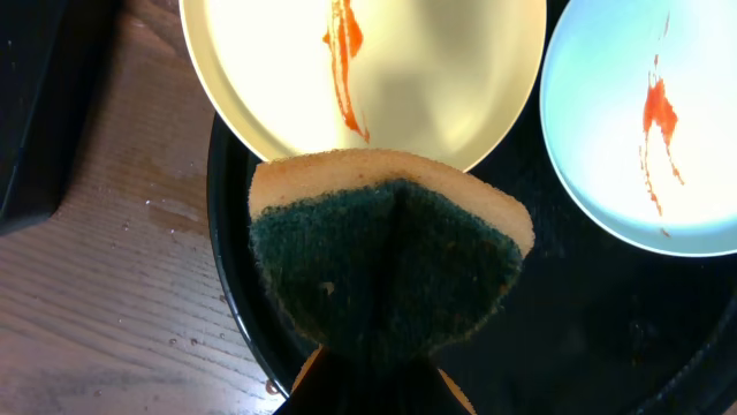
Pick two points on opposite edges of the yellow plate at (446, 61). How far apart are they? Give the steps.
True span ≈ 17.3 cm
Opposite edges: (204, 85), (532, 85)
Apparent span = 532 - 204 = 328 px
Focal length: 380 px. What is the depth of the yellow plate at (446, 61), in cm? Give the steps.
Distance from the camera = focal length · true span / apparent span = 380 · 17.3 / 328 = 20.0 cm
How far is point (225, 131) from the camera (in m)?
0.209
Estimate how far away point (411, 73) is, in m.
0.206
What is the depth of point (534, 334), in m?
0.233
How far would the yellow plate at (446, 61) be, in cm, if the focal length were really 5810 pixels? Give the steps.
Distance from the camera = focal length · true span / apparent span = 5810 · 17.3 / 328 = 306.4 cm
